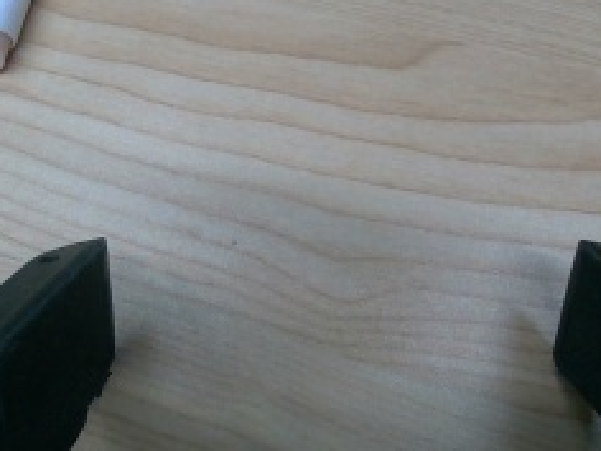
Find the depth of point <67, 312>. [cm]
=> 7.5 cm.
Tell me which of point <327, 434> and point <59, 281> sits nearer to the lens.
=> Point <59, 281>.
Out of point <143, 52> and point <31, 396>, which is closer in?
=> Point <31, 396>.
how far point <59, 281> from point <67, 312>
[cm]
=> 0.4 cm.
